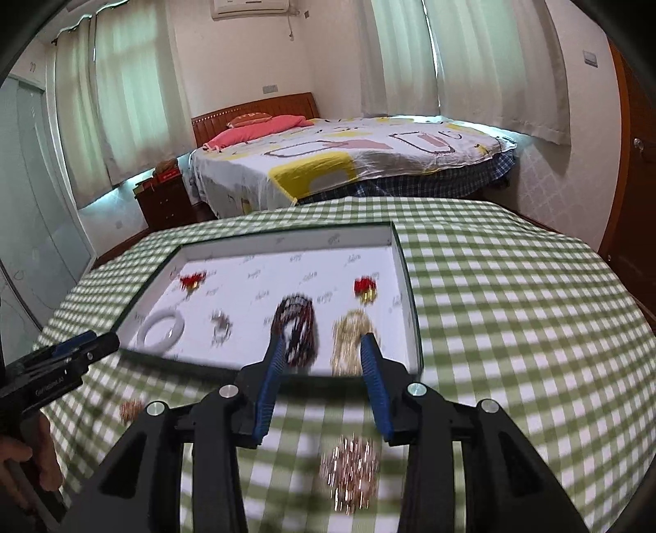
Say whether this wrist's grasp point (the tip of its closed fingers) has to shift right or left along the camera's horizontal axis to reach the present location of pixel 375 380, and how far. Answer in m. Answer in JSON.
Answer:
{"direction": "right", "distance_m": 0.020}

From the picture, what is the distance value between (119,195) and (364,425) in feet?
8.835

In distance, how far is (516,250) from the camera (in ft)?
0.908

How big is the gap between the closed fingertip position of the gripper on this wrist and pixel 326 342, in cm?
9.0

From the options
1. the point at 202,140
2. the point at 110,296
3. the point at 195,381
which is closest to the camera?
the point at 195,381

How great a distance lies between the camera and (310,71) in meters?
2.085

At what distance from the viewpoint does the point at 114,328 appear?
0.741 feet

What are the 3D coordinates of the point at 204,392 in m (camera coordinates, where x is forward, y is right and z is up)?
(0.190, -0.103, -0.098)

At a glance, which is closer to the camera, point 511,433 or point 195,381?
point 511,433

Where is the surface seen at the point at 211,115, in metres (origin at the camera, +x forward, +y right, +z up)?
(1.874, -1.064, 1.616)

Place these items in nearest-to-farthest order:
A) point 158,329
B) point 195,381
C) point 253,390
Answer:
1. point 253,390
2. point 195,381
3. point 158,329

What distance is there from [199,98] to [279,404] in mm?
2711

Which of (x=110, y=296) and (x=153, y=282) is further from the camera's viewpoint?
(x=110, y=296)

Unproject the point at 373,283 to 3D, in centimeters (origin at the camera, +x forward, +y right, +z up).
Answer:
(25.7, 5.4, -0.2)

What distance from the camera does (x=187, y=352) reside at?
0.227 meters

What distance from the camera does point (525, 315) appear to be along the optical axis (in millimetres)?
194

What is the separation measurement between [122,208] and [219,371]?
260.2cm

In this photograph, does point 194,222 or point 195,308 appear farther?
point 194,222

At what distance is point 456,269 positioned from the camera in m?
0.268

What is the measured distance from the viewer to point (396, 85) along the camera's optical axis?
1353 millimetres

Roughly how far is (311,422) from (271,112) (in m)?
2.801

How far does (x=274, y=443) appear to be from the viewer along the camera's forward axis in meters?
0.151

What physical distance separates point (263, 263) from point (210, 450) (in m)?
0.296

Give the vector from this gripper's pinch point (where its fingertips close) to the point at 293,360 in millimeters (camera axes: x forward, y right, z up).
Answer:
(71, -24, -29)

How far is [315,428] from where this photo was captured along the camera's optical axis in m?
0.158

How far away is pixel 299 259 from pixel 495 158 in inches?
49.08

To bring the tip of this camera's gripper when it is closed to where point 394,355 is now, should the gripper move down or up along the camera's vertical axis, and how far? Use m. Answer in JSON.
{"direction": "down", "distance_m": 0.024}
